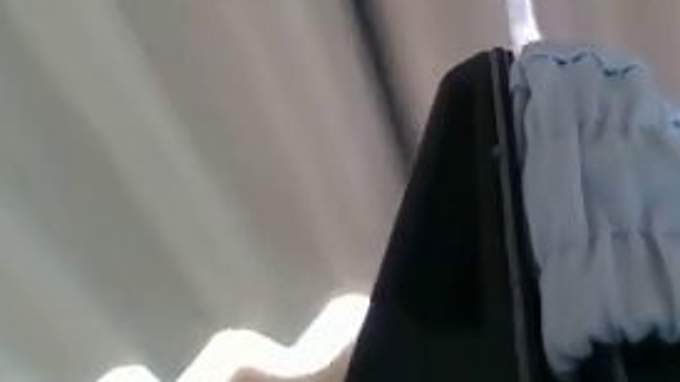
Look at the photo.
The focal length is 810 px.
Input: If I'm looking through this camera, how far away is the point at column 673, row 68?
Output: Roughly 98.7 cm.
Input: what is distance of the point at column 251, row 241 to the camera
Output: Roughly 113.6 cm.
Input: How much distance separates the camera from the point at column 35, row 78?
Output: Roughly 88.7 cm.
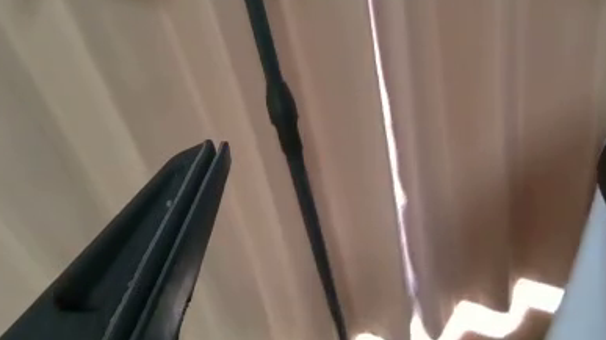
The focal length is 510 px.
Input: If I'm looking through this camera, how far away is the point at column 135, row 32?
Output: Roughly 75.3 cm.
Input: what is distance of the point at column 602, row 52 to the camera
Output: Roughly 85.8 cm.
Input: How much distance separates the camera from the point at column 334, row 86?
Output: Roughly 84.4 cm.
